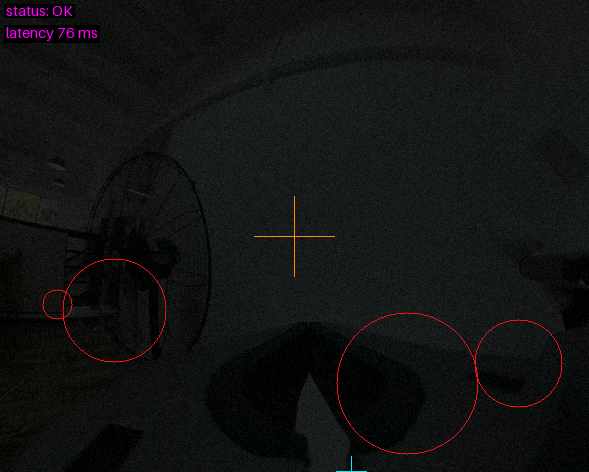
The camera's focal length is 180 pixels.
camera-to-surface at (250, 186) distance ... 29.0 inches
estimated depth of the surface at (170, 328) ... 33.0 inches
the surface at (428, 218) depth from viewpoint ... 17.5 inches
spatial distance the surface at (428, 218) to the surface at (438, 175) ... 5.8 inches
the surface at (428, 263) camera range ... 16.8 inches
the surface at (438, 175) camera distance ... 17.5 inches
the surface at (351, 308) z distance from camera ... 19.5 inches
